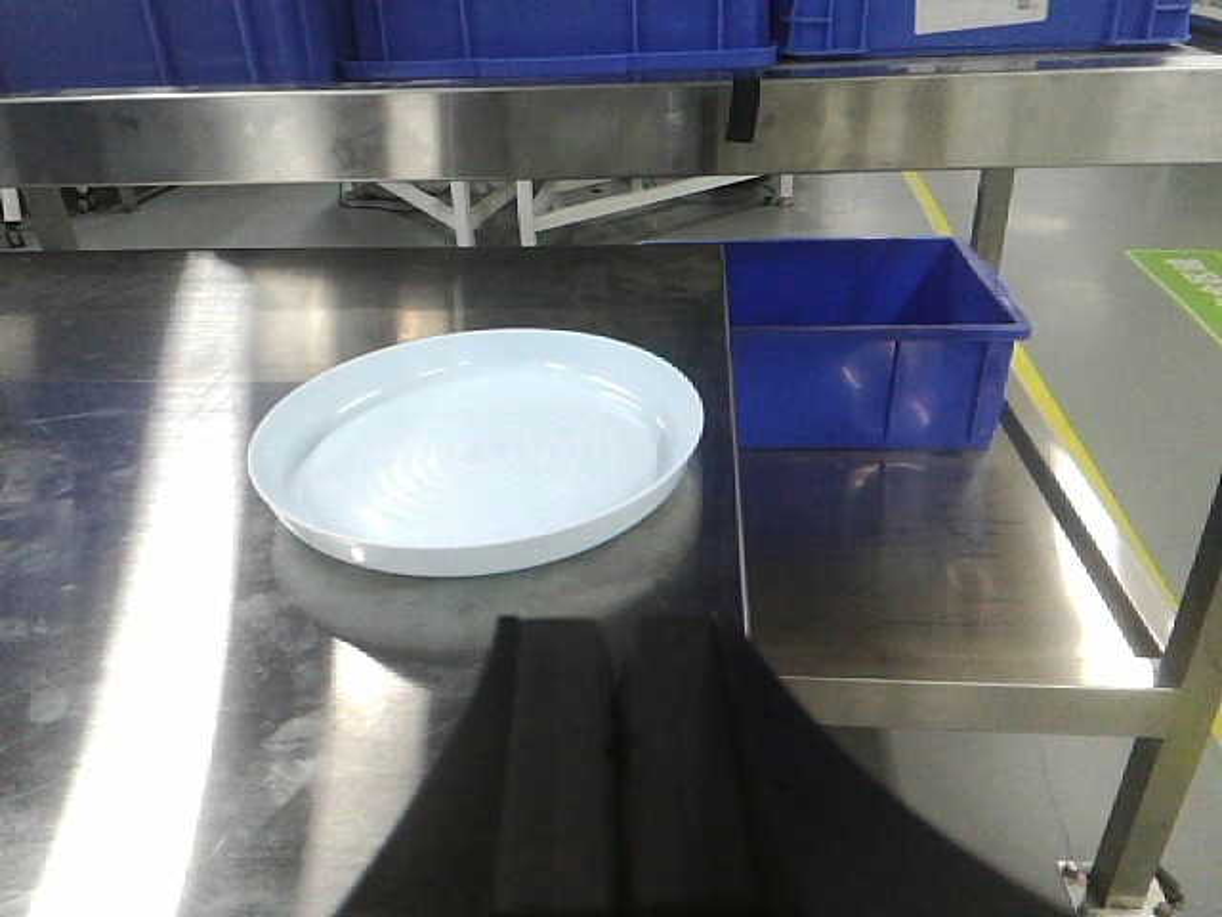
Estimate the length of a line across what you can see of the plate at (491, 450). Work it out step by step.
Physical span ~ 17.7 cm
Opposite edges: (252, 479), (701, 426)
Apparent span = sqrt((701 - 252)**2 + (479 - 426)**2) = 452 px
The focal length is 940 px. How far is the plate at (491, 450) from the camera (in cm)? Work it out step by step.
Distance from the camera = focal length * physical span / apparent span = 940 * 17.7 / 452 = 36.8 cm
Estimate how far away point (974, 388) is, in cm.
101.5
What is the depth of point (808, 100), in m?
0.585
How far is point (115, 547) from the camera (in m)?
0.363
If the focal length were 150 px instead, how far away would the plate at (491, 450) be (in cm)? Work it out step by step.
Distance from the camera = focal length * physical span / apparent span = 150 * 17.7 / 452 = 5.9 cm
